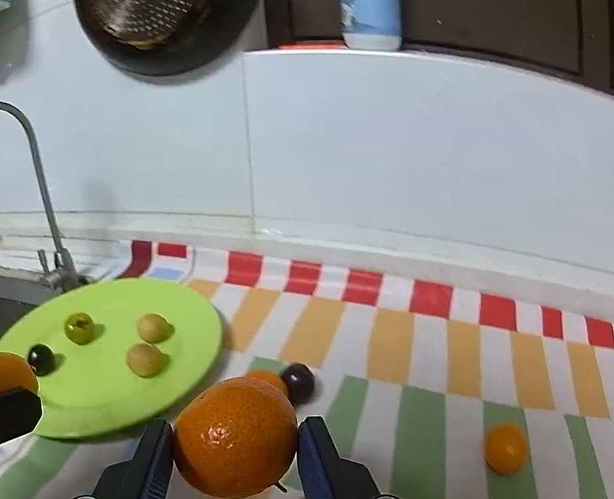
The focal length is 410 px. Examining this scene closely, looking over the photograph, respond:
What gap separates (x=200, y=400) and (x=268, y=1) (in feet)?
1.48

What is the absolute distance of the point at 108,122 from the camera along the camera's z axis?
45.5 cm

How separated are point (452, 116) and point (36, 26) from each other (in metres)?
0.52

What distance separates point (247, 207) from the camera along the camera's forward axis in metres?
0.47

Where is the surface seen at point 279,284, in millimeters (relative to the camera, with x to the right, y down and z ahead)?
(-30, 38, 450)

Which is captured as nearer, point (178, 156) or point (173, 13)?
point (173, 13)

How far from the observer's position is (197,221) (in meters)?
0.49

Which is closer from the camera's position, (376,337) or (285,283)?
(376,337)

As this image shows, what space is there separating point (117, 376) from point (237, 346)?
0.11 metres

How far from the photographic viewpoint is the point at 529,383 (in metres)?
0.31

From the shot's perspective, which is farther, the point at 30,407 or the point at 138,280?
the point at 138,280

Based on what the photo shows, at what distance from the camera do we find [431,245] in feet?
1.41

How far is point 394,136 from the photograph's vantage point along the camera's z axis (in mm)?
396

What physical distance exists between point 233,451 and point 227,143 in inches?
15.09

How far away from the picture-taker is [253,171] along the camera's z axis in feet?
1.46

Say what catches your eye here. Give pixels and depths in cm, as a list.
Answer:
- small orange fruit (505, 447): 22.7 cm
- plate (109, 413): 25.2 cm

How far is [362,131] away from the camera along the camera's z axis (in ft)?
1.32

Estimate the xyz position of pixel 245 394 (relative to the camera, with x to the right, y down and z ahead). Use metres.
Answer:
(-0.018, 0.042, 0.114)
